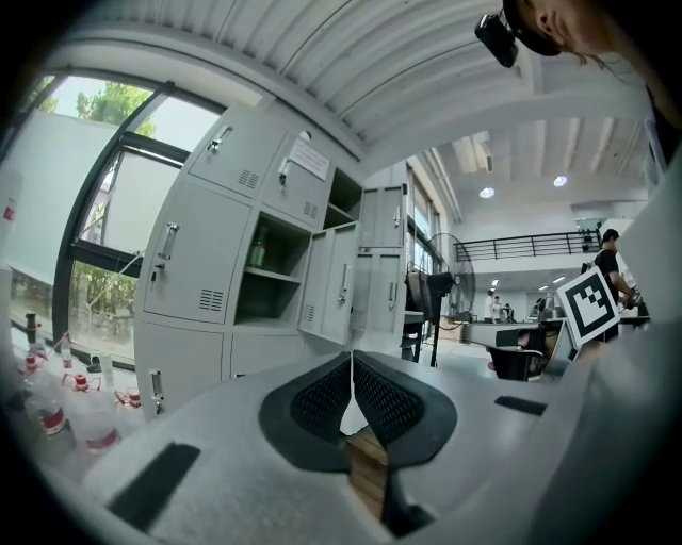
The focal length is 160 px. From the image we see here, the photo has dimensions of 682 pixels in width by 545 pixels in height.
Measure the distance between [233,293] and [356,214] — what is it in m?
0.859

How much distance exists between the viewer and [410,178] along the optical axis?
3545 mm

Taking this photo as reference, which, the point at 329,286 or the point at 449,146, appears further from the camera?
the point at 449,146

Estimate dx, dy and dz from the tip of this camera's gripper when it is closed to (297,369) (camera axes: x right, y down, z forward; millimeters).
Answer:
(-35, 2, -29)

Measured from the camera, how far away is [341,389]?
90mm

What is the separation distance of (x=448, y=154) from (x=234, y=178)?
492.4cm

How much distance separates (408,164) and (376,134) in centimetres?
271.3

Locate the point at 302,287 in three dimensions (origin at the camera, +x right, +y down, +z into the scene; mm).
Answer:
(-186, 65, 662)

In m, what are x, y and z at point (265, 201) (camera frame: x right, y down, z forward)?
(-0.308, -0.272, 0.551)

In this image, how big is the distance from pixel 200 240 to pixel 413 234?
11.434 feet

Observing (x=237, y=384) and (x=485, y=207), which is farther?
(x=485, y=207)

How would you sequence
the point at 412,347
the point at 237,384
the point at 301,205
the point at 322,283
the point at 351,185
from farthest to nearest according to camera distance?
the point at 412,347, the point at 351,185, the point at 301,205, the point at 322,283, the point at 237,384

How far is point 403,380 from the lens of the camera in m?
0.068

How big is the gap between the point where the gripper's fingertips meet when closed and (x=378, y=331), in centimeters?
71.7

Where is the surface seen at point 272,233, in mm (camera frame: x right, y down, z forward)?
(-369, -195, 751)

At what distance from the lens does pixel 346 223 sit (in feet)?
3.355

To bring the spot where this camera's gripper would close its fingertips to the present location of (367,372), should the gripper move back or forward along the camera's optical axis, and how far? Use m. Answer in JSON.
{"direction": "back", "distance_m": 0.021}

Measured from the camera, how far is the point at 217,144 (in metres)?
0.401

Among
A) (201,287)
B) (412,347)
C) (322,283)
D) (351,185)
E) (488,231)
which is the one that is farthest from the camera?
(488,231)

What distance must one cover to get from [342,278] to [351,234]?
15.7 cm

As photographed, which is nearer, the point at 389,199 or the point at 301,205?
the point at 301,205

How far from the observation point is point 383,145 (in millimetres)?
1465

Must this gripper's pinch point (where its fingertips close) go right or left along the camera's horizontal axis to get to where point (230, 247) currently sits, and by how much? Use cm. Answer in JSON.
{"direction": "left", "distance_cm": 39.1}

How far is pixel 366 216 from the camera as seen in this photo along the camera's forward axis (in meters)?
0.943

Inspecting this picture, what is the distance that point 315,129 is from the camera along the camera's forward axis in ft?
4.158

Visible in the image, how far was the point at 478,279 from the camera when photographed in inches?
179.55

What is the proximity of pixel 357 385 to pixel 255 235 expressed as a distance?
28.08 inches
